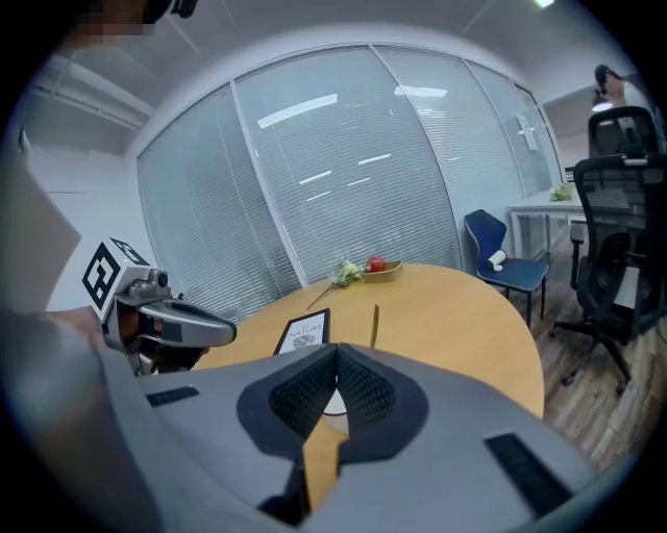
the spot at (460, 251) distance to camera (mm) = 935
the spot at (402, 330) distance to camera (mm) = 308
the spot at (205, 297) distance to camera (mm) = 945
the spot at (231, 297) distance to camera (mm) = 953
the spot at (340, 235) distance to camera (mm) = 892
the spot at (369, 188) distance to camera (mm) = 840
